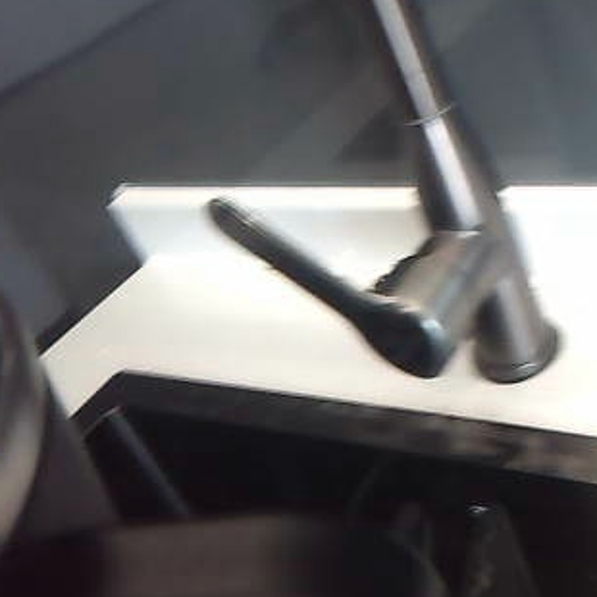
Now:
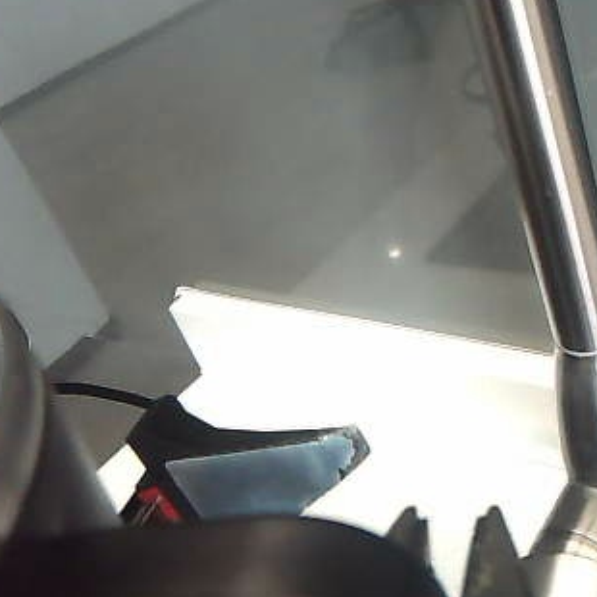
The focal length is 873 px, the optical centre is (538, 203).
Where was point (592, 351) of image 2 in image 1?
[426, 117]
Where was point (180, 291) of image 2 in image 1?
[121, 189]
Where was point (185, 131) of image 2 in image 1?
[111, 34]
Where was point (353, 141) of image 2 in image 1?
[250, 19]
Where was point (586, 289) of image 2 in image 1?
[416, 66]
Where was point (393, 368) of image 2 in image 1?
[304, 219]
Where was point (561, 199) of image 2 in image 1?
out of view
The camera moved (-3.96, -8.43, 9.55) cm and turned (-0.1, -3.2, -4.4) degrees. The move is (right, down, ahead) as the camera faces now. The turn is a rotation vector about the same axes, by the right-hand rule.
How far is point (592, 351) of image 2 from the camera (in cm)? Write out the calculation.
Match in image 1: (426, 117)
Lens distortion: small
Corrected for the turn = (426, 117) rotated by (0.1, 3.2, 4.4) degrees = (482, 109)
Disparity in y = 109 − 351 = -242 px
Pixels from centre = 109 − 203 = -94 px
Depth = (focal length × move down − pixels from centre × move ahead) / disparity = (873 × (-8.43) − (-94) × 9.55) / (-242) = (-7359.39 − (-897.7)) / (-242) = -6461.69 / (-242) = 26.7 cm
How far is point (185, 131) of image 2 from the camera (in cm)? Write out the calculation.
Match in image 1: (111, 34)
Lens distortion: small
Corrected for the turn = (111, 34) rotated by (0.1, 3.2, 4.4) degrees = (183, 7)
Disparity in y = 7 − 131 = -124 px
Pixels from centre = 7 − 203 = -196 px
Depth = (focal length × move down − pixels from centre × move ahead) / disparity = (873 × (-8.43) − (-196) × 9.55) / (-124) = (-7359.39 − (-1871.8)) / (-124) = -5487.59 / (-124) = 44.3 cm
